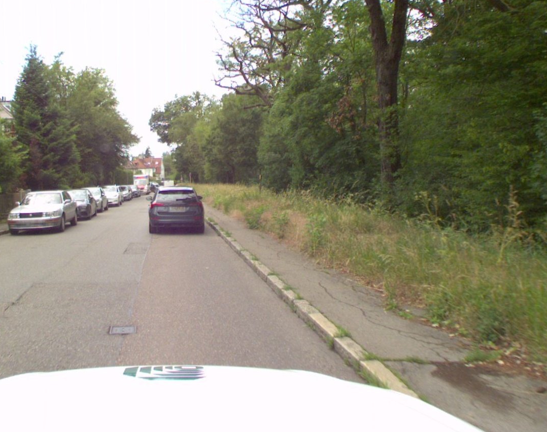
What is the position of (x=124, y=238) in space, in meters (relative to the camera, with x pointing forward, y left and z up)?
(13.49, 4.29, -0.65)

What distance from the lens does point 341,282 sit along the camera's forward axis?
7.47 m

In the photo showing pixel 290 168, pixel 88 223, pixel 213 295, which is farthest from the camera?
pixel 290 168

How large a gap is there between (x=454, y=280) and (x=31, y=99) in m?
28.7

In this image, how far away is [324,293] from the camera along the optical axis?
6.74 m

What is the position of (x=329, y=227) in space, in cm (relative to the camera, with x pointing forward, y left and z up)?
(1106, -105, -22)

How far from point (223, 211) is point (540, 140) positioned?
1654 cm

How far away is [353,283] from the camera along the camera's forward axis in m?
7.43

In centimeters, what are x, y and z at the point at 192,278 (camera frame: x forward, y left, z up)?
(789, 134, -99)

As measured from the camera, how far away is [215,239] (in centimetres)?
1359

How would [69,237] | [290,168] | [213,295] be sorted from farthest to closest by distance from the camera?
[290,168] → [69,237] → [213,295]

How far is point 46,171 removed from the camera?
2677cm

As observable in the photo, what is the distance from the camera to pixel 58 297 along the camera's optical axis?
6383 millimetres

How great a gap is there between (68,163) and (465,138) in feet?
80.8

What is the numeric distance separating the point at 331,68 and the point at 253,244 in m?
14.4

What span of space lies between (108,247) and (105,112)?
129 ft

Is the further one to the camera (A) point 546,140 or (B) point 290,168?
(B) point 290,168

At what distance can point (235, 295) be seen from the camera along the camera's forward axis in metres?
6.85

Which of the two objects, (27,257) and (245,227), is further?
(245,227)

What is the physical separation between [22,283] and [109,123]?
40127 mm

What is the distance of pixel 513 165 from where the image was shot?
11733mm

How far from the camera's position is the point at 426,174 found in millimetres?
18571
